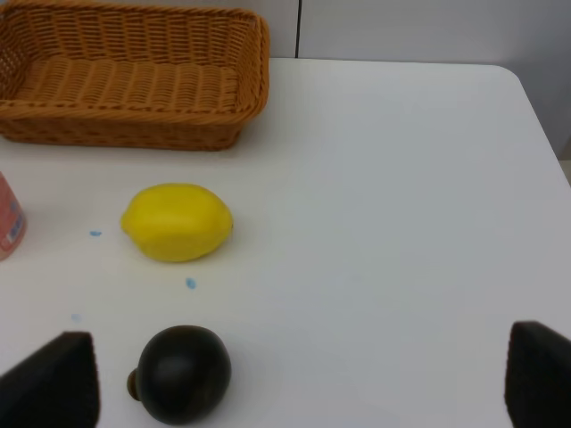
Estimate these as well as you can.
Input: Of pixel column 476, row 371 and the green fruit at column 183, row 373, is the latter farther from the camera?
Output: No
Input: Of pixel column 252, row 195 and pixel column 315, row 349, is the latter farther from the camera?
Output: No
Input: Of pixel column 75, row 118 and pixel column 345, row 392, is the latter farther from the camera?
Output: No
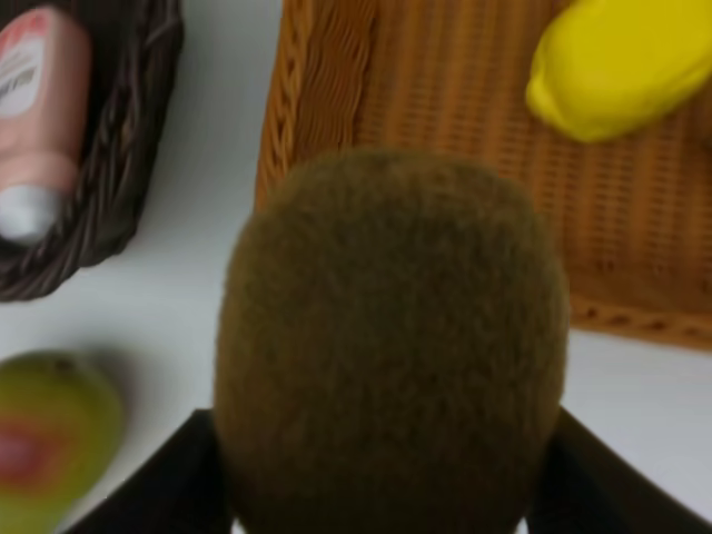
Input: Of pixel column 442, row 124 and pixel column 26, row 164, is the latter farther from the camera?
Output: No
Input: Of pixel column 112, row 227 and pixel column 260, row 111, is the latter farther from the camera?
Output: Yes
Input: Of pixel column 223, row 259 and pixel column 651, row 514, is the latter farther from the camera?
Output: No
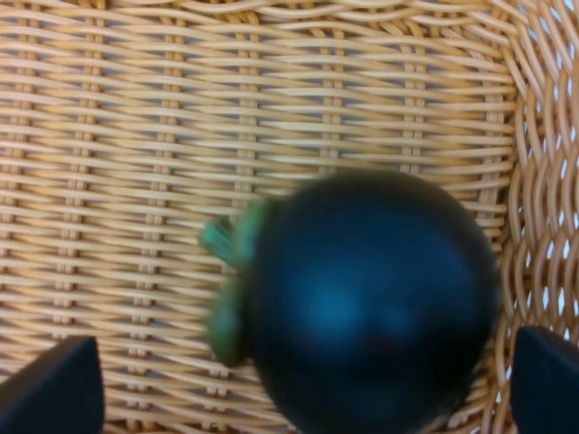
Input: Of pixel column 518, row 363 and pixel column 327, row 125, is the latter farther from the camera?
Output: Yes
